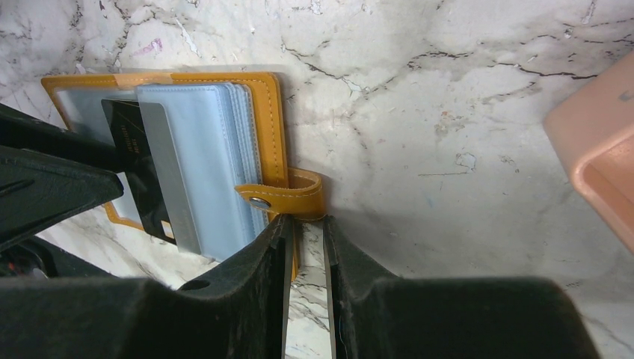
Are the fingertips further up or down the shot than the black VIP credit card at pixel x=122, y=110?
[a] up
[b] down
b

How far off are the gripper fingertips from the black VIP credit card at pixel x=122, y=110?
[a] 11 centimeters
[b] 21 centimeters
a

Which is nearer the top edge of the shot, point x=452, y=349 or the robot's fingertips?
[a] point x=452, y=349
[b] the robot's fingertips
b

